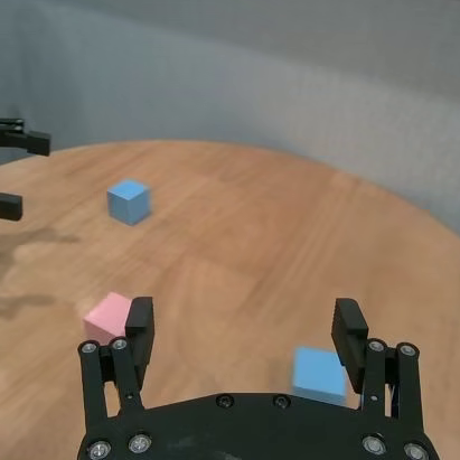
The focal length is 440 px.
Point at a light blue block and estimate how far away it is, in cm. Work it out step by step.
Location: (129, 197)
Opposite edges: (129, 180), (129, 224)
Size in pixels = 224 - 180 = 44 px
Actual size: about 4.4 cm
Distance from the camera = focal length * actual size / size in pixels = 440 * 4.4 / 44 = 44.0 cm
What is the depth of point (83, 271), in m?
0.376
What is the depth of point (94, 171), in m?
0.530
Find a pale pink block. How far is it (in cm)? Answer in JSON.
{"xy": [104, 325], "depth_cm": 28.8}
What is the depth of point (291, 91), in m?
0.567
